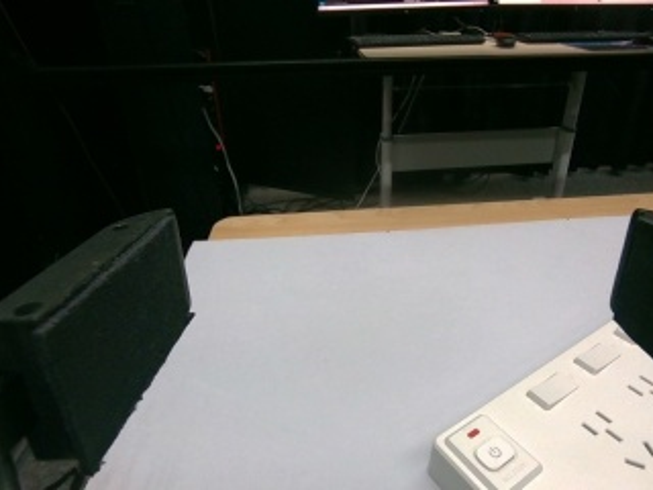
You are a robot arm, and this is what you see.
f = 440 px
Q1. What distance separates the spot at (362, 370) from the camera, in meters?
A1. 0.296 meters

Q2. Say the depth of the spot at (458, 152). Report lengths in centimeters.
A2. 188.7 centimeters

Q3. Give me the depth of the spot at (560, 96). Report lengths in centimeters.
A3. 209.3 centimeters

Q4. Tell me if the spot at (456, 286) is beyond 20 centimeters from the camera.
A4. yes

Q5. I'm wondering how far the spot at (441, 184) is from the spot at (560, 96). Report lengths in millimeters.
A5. 719 millimeters

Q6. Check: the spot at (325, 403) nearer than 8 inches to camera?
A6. no

